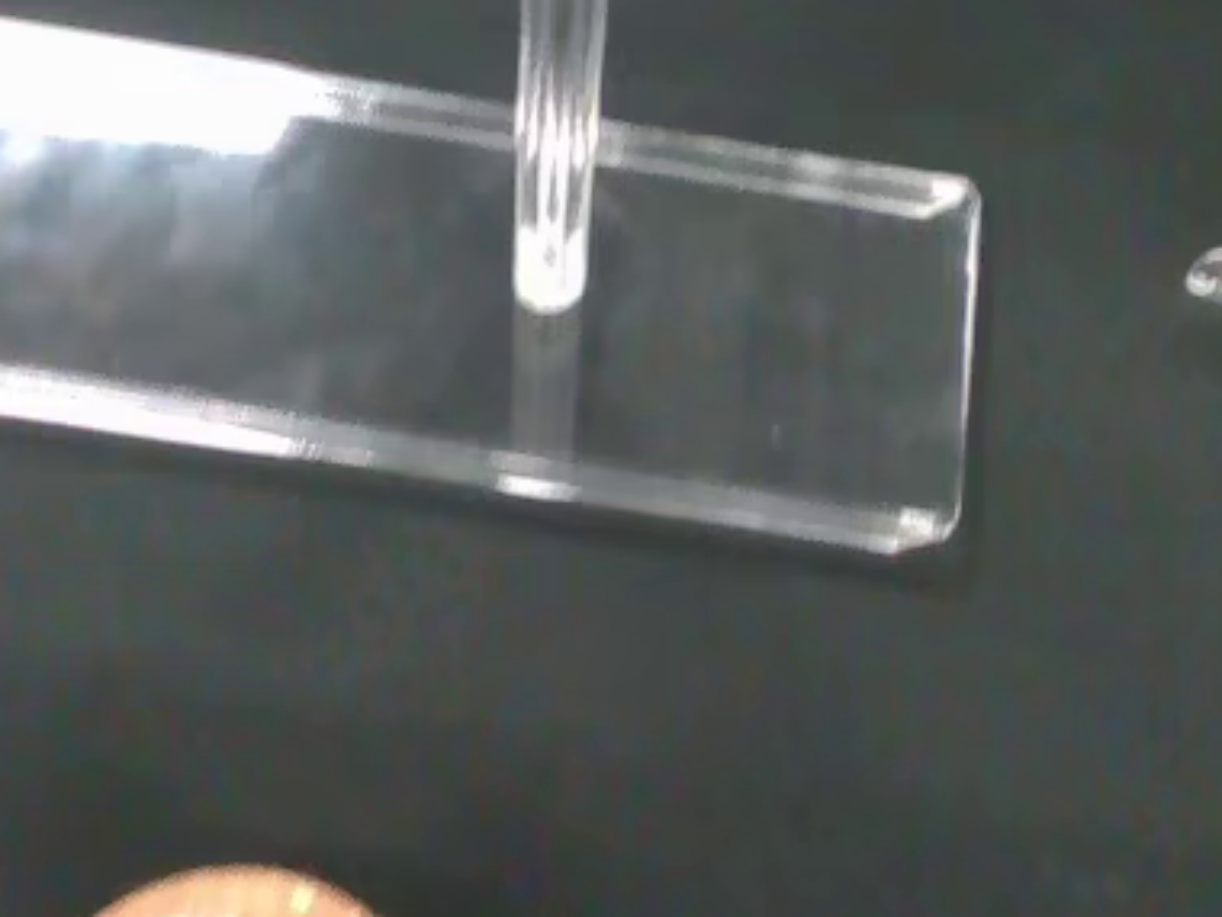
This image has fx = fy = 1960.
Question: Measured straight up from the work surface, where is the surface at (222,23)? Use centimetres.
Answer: 0.0

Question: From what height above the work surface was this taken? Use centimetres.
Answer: 39.2

